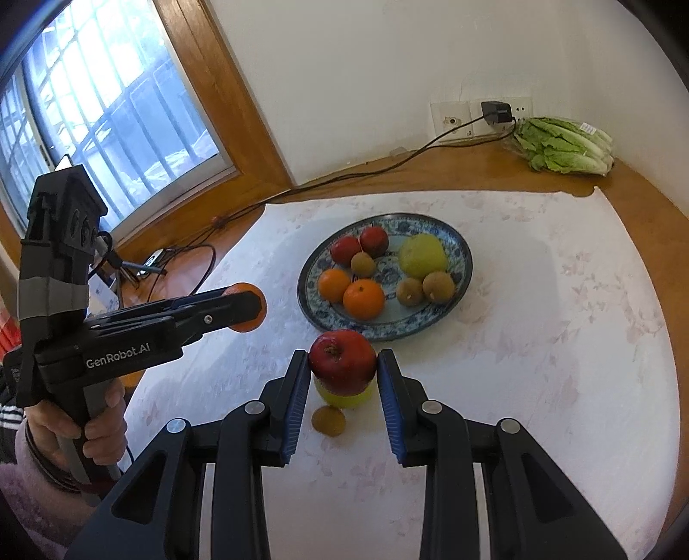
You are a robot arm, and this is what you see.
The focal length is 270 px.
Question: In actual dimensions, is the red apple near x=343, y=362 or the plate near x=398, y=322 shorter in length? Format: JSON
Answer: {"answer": "red apple"}

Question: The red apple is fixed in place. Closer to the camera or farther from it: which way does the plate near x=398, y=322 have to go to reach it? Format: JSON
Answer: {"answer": "closer"}

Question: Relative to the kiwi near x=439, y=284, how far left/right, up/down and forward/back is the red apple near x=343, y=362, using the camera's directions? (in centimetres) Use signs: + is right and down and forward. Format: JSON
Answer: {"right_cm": -7.7, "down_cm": 3.4, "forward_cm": -9.7}

